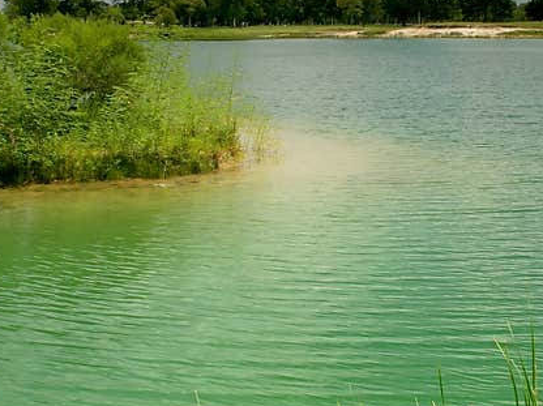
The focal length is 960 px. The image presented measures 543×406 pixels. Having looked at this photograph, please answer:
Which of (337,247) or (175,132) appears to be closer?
(337,247)

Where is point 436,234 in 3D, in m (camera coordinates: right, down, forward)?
(2.16, 0.41, 12.52)

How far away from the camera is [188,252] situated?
12251 mm

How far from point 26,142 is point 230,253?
6.77 meters

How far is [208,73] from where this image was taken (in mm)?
21207

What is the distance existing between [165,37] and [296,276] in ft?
36.5

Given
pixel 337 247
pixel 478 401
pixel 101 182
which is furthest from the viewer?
pixel 101 182

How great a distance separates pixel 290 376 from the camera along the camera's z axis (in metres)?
7.59

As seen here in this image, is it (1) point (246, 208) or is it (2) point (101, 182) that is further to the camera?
(2) point (101, 182)

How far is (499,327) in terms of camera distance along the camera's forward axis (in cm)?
851

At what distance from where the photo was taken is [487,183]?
16.4m

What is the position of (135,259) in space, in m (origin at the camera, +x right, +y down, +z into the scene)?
(-1.68, 0.70, 12.02)

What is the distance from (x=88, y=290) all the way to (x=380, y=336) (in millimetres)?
3724

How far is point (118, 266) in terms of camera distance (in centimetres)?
1167

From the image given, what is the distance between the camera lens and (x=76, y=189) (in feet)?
56.1

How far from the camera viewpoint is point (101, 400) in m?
7.36

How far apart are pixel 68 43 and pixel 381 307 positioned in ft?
37.3

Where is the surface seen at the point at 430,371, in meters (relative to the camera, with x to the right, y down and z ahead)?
(1.26, 1.33, 7.53)

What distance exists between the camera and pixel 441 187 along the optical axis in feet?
53.0

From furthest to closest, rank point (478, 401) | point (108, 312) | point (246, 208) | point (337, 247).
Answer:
point (246, 208)
point (337, 247)
point (108, 312)
point (478, 401)

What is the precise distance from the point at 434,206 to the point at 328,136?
9.67 metres

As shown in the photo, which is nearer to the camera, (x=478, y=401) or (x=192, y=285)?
(x=478, y=401)

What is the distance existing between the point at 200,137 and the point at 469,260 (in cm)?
854
